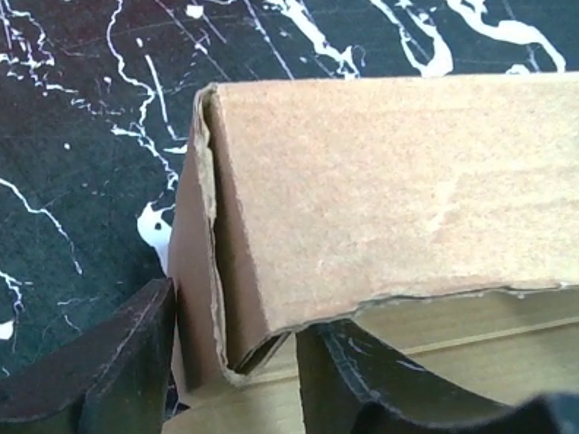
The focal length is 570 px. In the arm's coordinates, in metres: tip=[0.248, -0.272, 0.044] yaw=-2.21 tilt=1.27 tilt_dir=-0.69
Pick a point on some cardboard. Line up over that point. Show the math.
Cardboard: pixel (335, 199)
Spot straight below the gripper: (231, 296)
Error right in the image ≈ 0.010 m
Error up in the image ≈ 0.002 m
Image right, in the arm's axes = (cos(yaw), sin(yaw)) = (cos(-2.21), sin(-2.21)) = (-0.597, -0.803)
Image up, in the arm's axes = (-sin(yaw), cos(yaw)) = (0.803, -0.597)
Move = error right × image right + error up × image up = 0.010 × (-0.597, -0.803) + 0.002 × (0.803, -0.597) = (-0.004, -0.009) m
Target = tip + move = (0.248, -0.272) + (-0.004, -0.009) = (0.244, -0.281) m
Distance to move = √((-0.004)² + (-0.009)²) = 0.010 m
Lined up already (within 0.02 m)? 0.010 < 0.02, so yes
